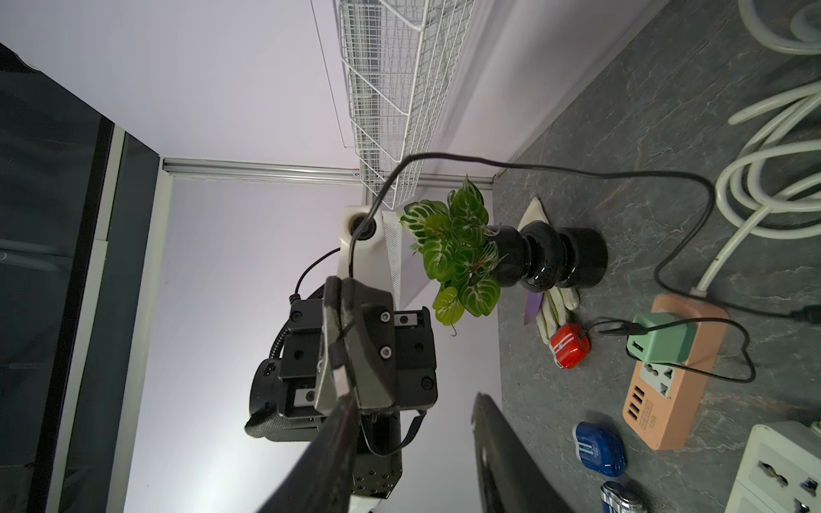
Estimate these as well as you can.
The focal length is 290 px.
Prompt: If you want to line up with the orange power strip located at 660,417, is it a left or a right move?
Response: right

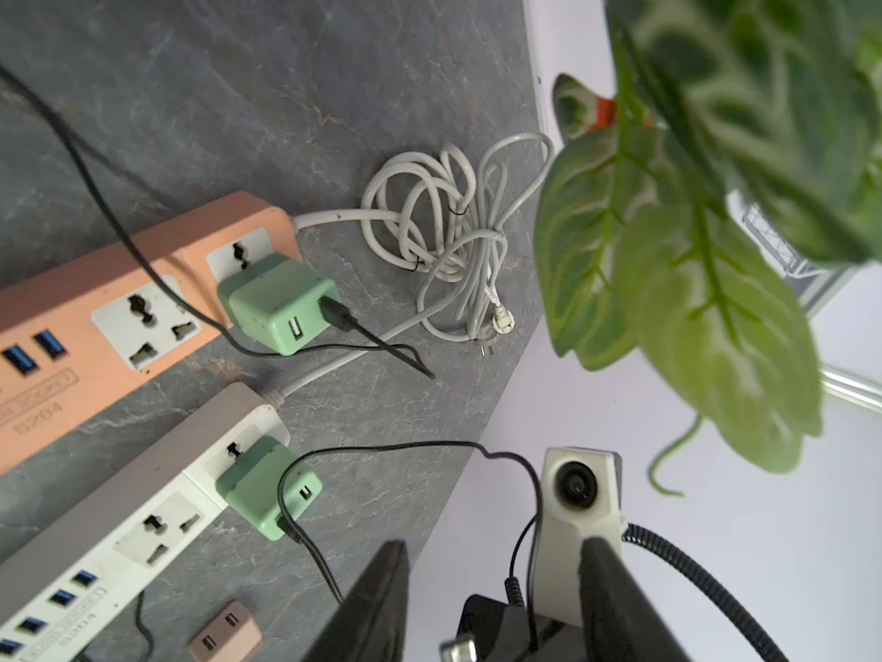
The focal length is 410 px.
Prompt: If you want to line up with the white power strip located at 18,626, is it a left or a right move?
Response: left

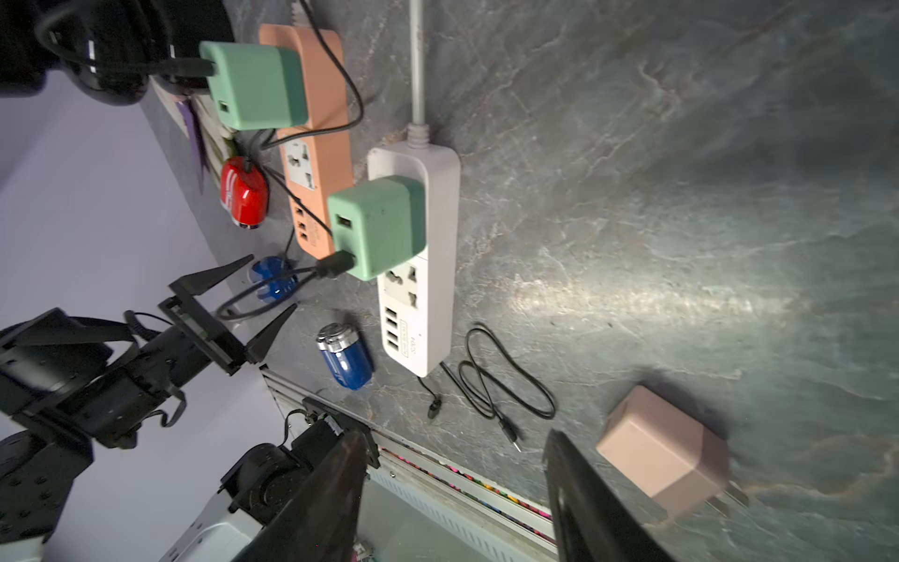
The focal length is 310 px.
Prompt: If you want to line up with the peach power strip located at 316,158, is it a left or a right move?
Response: left

